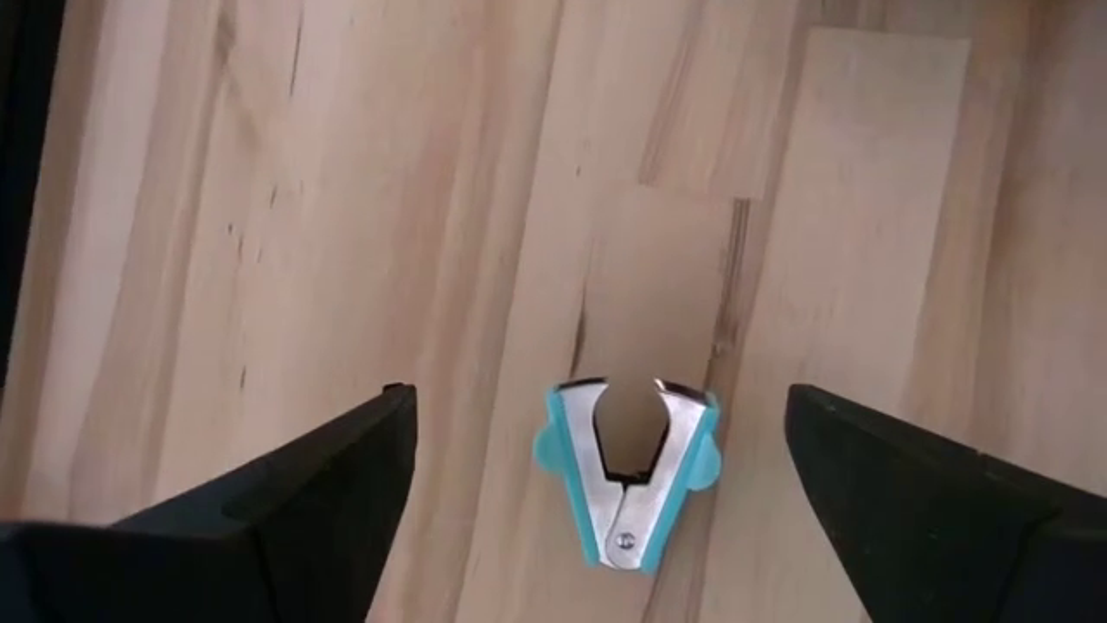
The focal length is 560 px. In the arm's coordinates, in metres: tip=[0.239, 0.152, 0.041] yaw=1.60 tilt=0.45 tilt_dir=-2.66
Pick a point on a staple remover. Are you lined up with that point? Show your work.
Staple remover: at (651, 500)
Going straight down, the gripper lands at: (634, 392)
Gap right in the image ≈ 0.005 m
Gap up in the image ≈ -0.027 m
Image right, in the arm's axes = (cos(yaw), sin(yaw)) = (cos(1.60), sin(1.60)) = (-0.029, 1.000)
Image up, in the arm's axes = (-sin(yaw), cos(yaw)) = (-1.000, -0.029)
Move = gap right × image right + gap up × image up = 0.005 × (-0.029, 1.000) + (-0.027) × (-1.000, -0.029) = (0.027, 0.006) m
Target = tip + move = (0.239, 0.152) + (0.027, 0.006) = (0.266, 0.158) m
Distance to move = √(0.027² + 0.006²) = 0.028 m
Lined up (within 0.02 m)? 0.028 ≥ 0.02, so no
